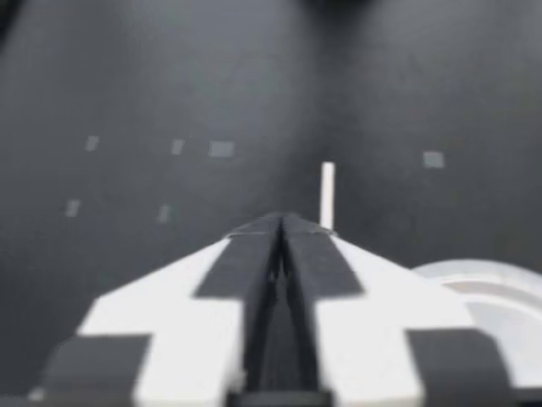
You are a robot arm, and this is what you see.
Tell me the distance from the camera to the spot at pixel (218, 102). (Unit: millimetres) No need to be exact. Tell me briefly.
Roughly 591 millimeters.
Depth to the spot at pixel (351, 120), please. (Unit: millimetres) No need to be exact. Tell me briefly.
About 574 millimeters.
Between the spot at pixel (308, 134) and the spot at pixel (118, 117), how far is it? (Unit: millimetres) No need to be exact. Tell me briefly.
That's roughly 204 millimeters.
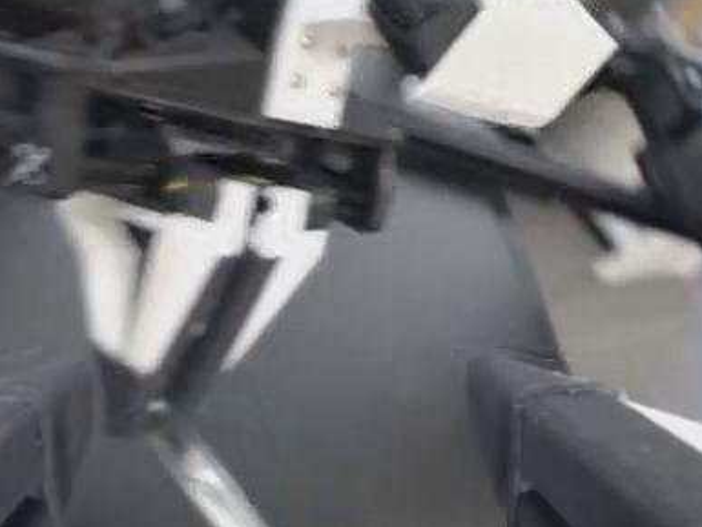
Tell me the distance from the camera to the spot at pixel (648, 115). (Unit: millimetres) No need to be exact. Tell me briefly.
Roughly 824 millimeters.
Depth to the spot at pixel (197, 248), please. (Unit: millimetres) No need to be exact. Tell me briefly.
About 299 millimeters.
Between the spot at pixel (648, 115) and the spot at pixel (440, 334), how far is it? (Unit: millimetres) No need to be exact. Tell me briefly.
That's roughly 324 millimeters.
